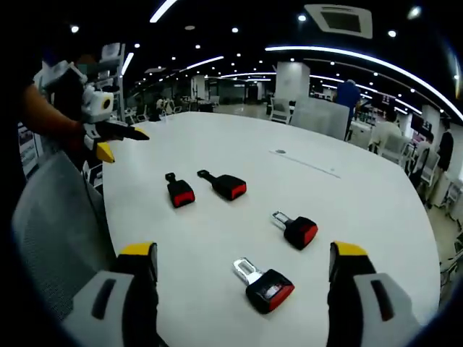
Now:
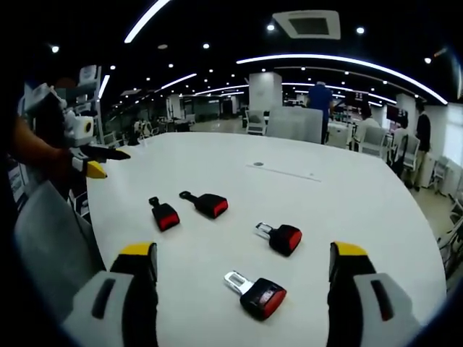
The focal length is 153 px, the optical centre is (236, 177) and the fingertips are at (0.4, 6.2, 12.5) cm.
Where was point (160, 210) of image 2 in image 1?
[176, 186]
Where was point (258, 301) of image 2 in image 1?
[264, 293]
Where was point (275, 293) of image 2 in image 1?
[283, 286]
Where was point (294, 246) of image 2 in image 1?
[308, 240]
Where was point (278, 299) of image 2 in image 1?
[284, 294]
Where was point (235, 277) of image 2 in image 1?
[245, 264]
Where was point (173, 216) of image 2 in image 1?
[189, 194]
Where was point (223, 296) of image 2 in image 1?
[230, 283]
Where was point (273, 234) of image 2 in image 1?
[289, 225]
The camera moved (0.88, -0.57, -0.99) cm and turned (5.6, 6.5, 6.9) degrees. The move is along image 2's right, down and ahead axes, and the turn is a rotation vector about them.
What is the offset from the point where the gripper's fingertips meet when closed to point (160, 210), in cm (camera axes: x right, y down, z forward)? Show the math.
Match in image 1: (176, 186)
Lens distortion: small
With the camera's turn undone = (176, 186) rotated by (-5.6, -6.5, -6.9) degrees = (157, 211)
Shift in x = 157 − 160 = -3 px, too small to triangulate
Estimated depth ≈ 30.6 cm
Right of the camera ≈ -17.0 cm
Down from the camera ≈ 7.4 cm
Offset = (right, down, depth) − fingertips = (-17.0, 7.4, 30.6) − (0.4, 6.2, 12.5) = (-17.4, 1.2, 18.1) cm
Between the fingers? no
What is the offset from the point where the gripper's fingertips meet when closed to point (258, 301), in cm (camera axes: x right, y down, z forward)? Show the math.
Match in image 1: (264, 293)
Lens distortion: too large to triangulate
Estimated depth ≈ 13.5 cm
Right of the camera ≈ 2.5 cm
Down from the camera ≈ 14.7 cm
Offset = (right, down, depth) − fingertips = (2.5, 14.7, 13.5) − (0.4, 6.2, 12.5) = (2.1, 8.5, 1.0) cm
Between the fingers? no
